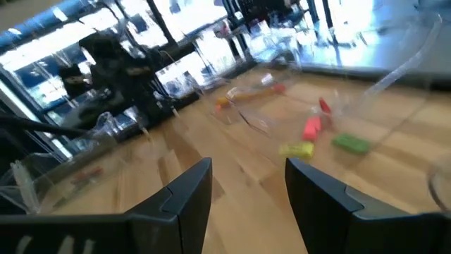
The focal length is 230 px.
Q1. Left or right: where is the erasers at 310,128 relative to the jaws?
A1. right

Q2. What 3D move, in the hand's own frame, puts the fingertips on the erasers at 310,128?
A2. right 119 mm, down 76 mm, forward 247 mm

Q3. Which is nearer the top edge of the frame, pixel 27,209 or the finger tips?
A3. the finger tips

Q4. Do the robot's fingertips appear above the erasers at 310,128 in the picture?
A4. no

